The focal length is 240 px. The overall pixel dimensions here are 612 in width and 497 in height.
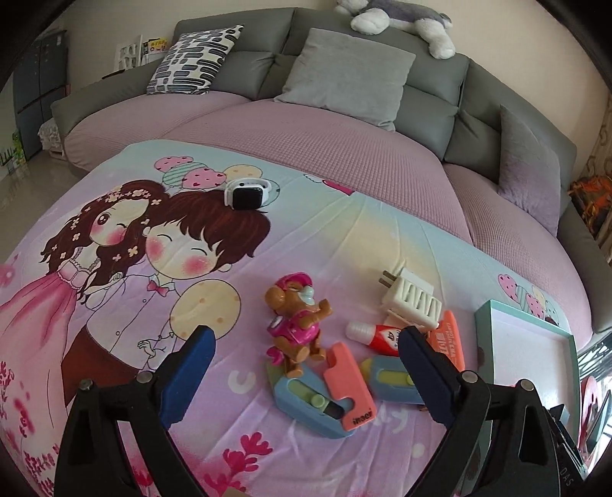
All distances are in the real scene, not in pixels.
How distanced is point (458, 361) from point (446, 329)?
3.1 centimetres

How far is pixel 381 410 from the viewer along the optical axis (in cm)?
16.0

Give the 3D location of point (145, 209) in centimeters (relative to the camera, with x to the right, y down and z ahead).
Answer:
(-19.6, -6.6, 23.6)

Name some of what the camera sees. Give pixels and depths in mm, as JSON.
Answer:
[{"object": "toy dog", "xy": [298, 325], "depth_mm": 160}]

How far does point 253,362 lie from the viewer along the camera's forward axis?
0.170 meters

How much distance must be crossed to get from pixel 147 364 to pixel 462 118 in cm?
110.6

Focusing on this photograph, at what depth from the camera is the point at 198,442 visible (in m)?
0.119

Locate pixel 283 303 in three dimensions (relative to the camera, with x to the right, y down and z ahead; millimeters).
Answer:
(-16, 30, 174)

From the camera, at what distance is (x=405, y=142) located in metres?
0.615

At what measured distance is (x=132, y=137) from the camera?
458 mm

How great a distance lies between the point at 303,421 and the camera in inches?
5.48

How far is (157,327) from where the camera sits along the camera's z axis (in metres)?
0.169

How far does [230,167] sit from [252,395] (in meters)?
0.311

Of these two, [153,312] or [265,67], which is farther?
[265,67]

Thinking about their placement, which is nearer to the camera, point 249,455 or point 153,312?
point 249,455

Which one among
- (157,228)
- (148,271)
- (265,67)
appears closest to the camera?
(148,271)

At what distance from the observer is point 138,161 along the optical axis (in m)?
0.304

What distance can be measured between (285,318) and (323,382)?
0.055 meters
